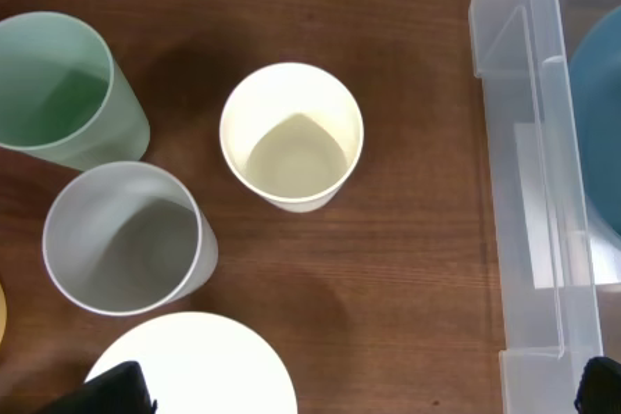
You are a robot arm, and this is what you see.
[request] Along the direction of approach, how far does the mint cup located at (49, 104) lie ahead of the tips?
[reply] ~220 mm
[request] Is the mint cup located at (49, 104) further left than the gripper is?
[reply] yep
